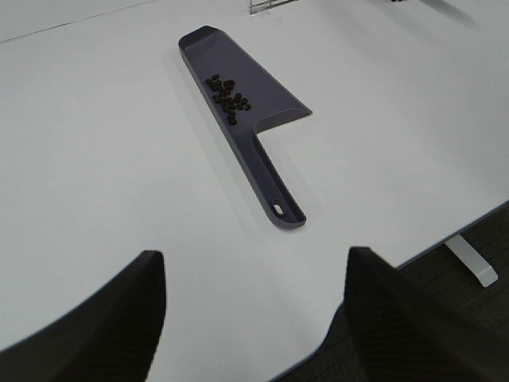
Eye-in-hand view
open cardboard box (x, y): no open cardboard box in view
lateral gap from the gripper to the dustpan @ <247, 104>: left: 0.1 centimeters
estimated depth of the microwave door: not in the image
